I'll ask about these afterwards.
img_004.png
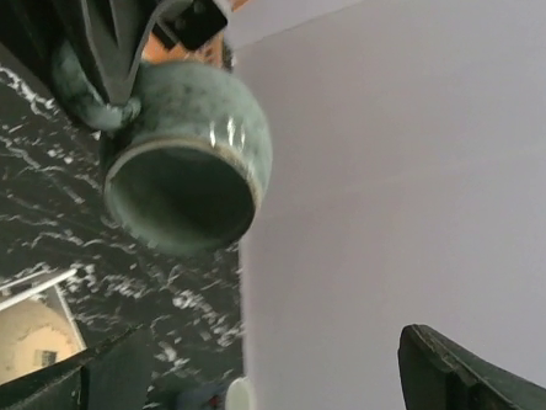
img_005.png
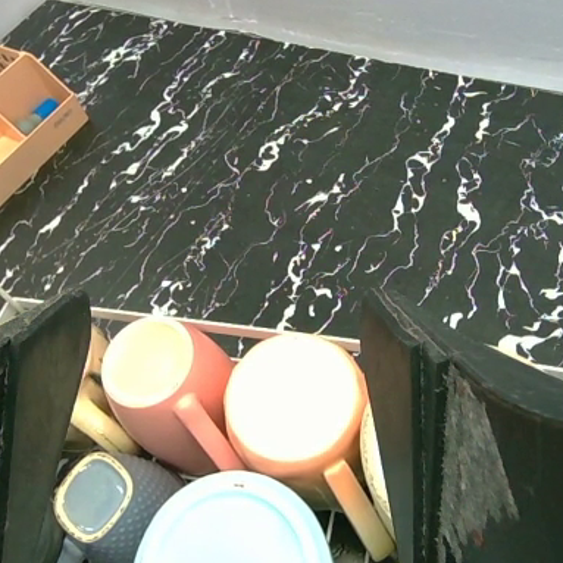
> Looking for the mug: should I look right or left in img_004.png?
left
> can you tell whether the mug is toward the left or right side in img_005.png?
left
